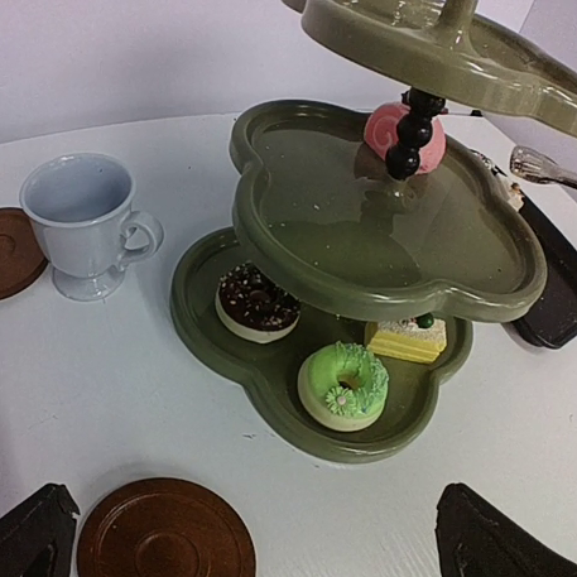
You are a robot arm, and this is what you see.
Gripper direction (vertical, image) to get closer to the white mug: up.
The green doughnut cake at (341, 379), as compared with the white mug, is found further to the right in the image.
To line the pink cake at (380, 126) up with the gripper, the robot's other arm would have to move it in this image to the left.
